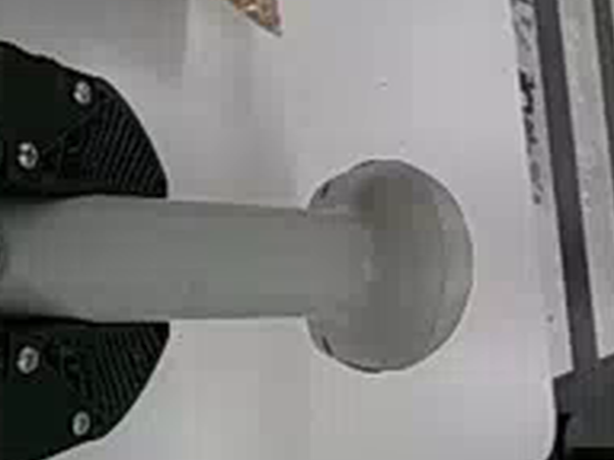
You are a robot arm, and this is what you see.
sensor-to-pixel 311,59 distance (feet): 1.2
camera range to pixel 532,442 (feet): 1.7
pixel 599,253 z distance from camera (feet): 10.1
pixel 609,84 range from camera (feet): 11.7
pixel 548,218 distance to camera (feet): 8.7
